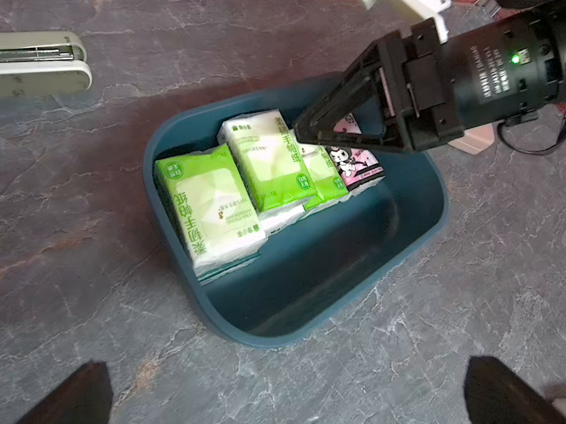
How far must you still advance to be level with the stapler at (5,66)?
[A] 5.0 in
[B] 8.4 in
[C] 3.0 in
B
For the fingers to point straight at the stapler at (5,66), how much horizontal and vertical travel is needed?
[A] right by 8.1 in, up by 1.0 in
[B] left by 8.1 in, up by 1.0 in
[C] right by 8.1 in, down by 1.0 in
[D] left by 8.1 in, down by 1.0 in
B
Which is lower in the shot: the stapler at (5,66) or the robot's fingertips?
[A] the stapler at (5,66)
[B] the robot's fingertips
B
